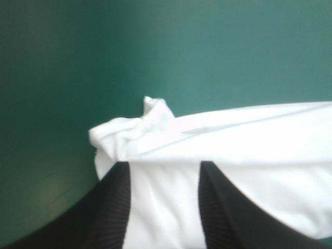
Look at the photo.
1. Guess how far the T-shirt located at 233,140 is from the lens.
roughly 11.4 inches
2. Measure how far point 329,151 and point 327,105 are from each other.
roughly 2.0 inches
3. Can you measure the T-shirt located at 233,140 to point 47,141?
roughly 8.4 inches
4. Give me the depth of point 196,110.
roughly 12.3 inches
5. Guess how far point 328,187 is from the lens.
roughly 11.4 inches
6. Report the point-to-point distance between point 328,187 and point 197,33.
roughly 9.2 inches
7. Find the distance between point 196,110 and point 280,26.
roughly 5.7 inches
